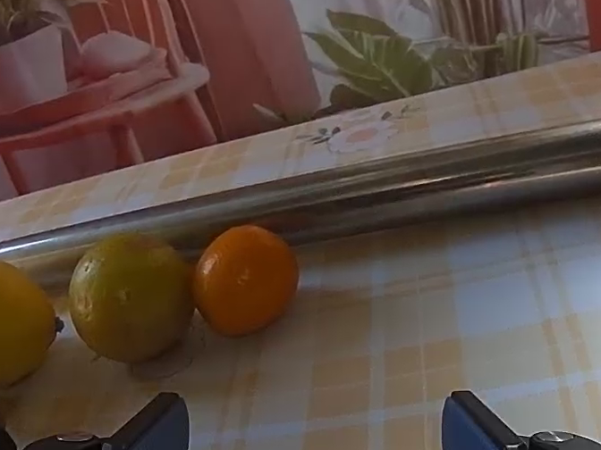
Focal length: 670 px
The small orange at (247, 270) — how wide is it in reality, in centimetres? No need to be exact. Write numbers in words.
Answer:
Four centimetres.
Depth of the small orange at (247, 270) from the viewer, in centimetres? No need to be exact. Write numbers in words.
Answer:
Twenty-three centimetres.
